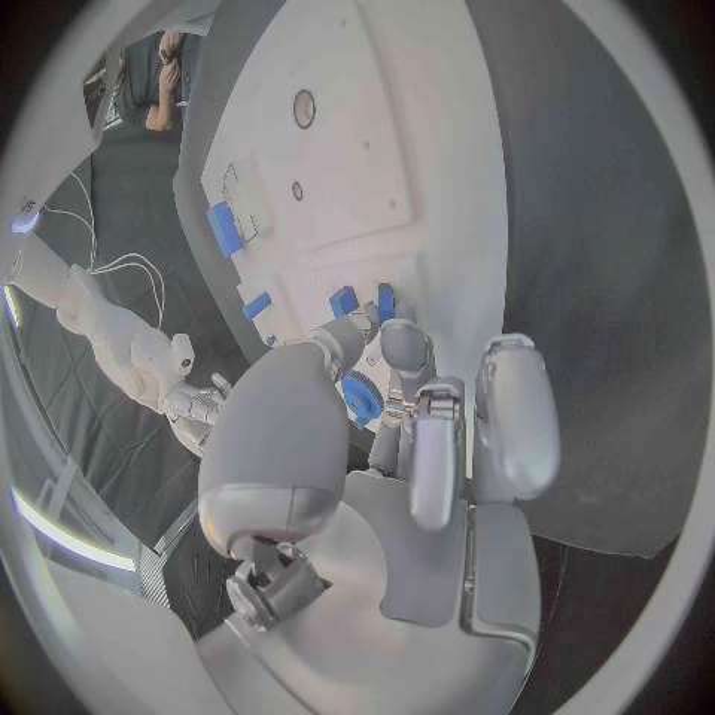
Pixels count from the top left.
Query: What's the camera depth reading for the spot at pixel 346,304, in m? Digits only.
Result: 0.155
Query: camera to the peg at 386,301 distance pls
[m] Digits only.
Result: 0.130
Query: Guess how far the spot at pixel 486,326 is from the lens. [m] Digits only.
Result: 0.113
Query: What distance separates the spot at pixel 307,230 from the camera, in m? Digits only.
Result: 0.153
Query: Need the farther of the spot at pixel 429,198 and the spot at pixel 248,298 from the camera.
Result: spot at pixel 248,298
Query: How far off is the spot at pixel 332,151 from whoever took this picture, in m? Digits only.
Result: 0.102
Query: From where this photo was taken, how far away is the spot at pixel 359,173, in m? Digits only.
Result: 0.102
